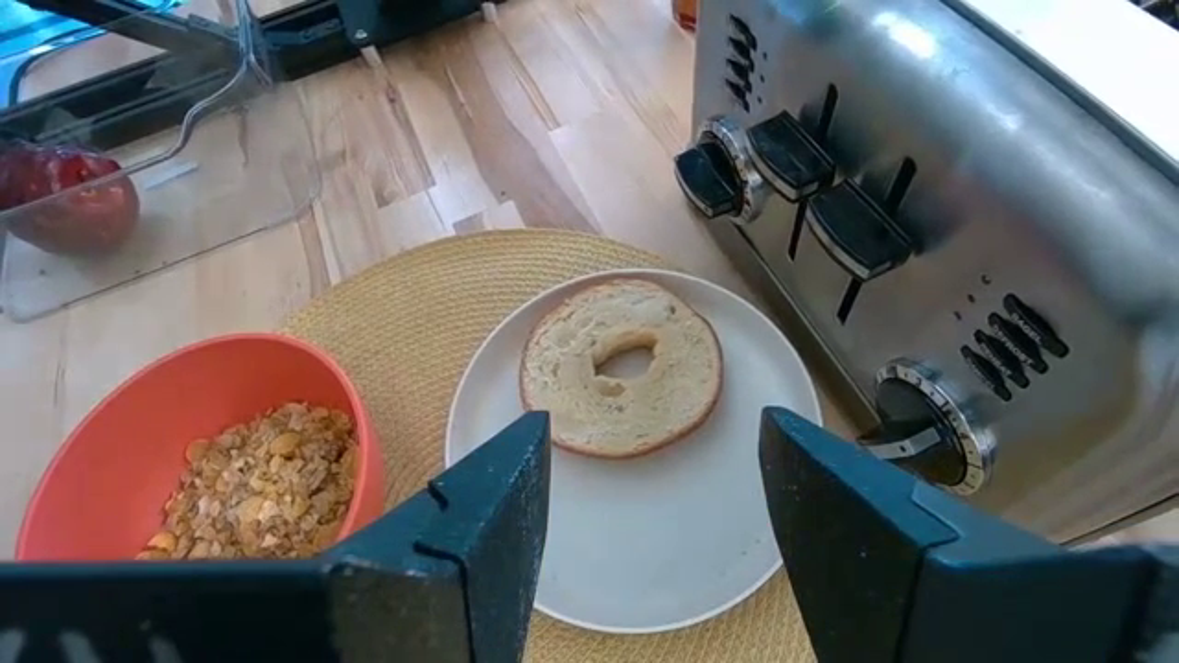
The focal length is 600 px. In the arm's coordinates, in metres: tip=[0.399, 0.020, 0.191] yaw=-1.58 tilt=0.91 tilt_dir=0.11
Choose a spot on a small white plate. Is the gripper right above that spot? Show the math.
Small white plate: pixel (660, 549)
Where the gripper would land: (689, 588)
Offset right in the image ~ -0.012 m
Offset up in the image ~ 0.017 m
Image right, in the arm's axes = (cos(yaw), sin(yaw)) = (cos(-1.58), sin(-1.58)) = (-0.009, -1.000)
Image up, in the arm's axes = (-sin(yaw), cos(yaw)) = (1.000, -0.009)
Move = offset right * image right + offset up * image up = -0.012 * (-0.009, -1.000) + 0.017 * (1.000, -0.009) = (0.017, 0.012) m
Goal = tip + move = (0.399, 0.020) + (0.017, 0.012) = (0.416, 0.032) m
Distance to move = sqrt(0.017**2 + 0.012**2) = 0.021 m
Lined up (within 0.02 m)? 0.021 >= 0.02, so no
